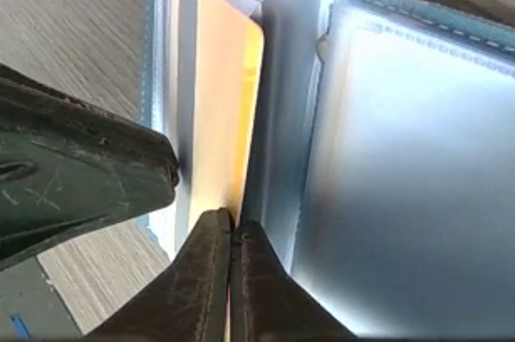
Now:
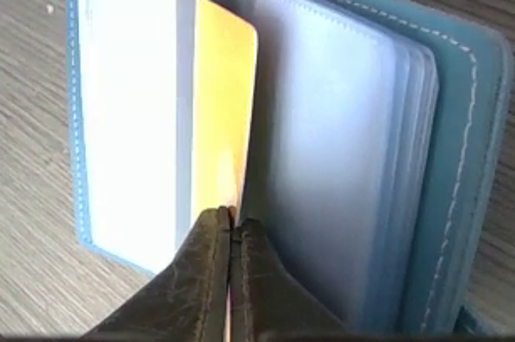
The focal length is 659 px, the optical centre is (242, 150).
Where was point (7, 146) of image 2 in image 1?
hidden
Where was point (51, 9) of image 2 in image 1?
hidden
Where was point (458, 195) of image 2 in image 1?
moved
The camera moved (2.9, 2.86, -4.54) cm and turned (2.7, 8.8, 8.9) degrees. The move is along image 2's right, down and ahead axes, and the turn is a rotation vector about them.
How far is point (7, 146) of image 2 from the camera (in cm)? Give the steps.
In image 1: hidden, so can't triangulate
Depth by eye ≈ 25.8 cm
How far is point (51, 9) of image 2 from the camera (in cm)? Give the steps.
In image 1: hidden, so can't triangulate
Depth by eye ≈ 21.6 cm
